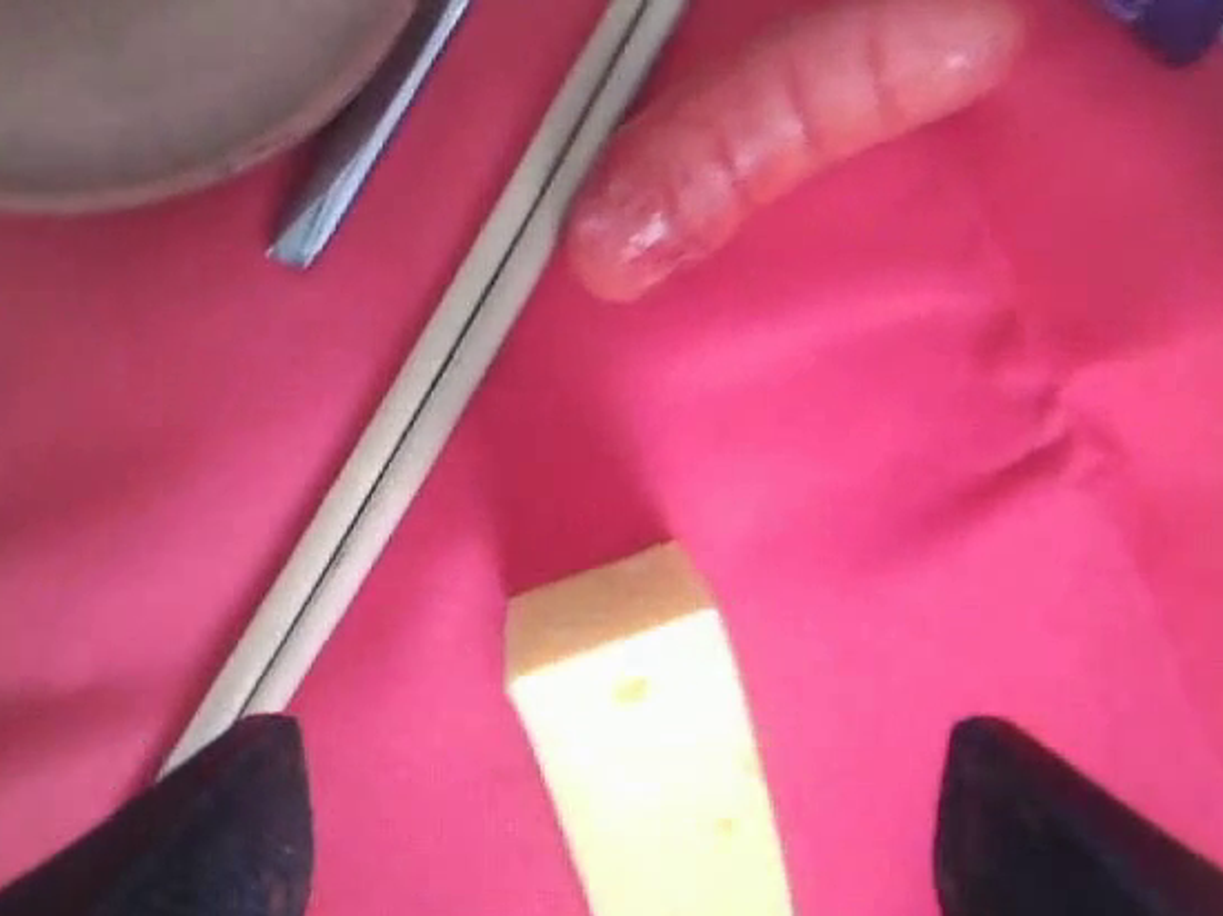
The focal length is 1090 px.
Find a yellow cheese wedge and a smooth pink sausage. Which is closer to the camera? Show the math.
Yellow cheese wedge: pixel (659, 834), depth ≈ 16.8 cm
Smooth pink sausage: pixel (779, 132), depth ≈ 19.4 cm
Depths: 16.8 < 19.4
Answer: yellow cheese wedge
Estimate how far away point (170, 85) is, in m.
0.216
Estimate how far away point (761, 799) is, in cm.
17.0
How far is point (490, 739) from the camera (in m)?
0.196
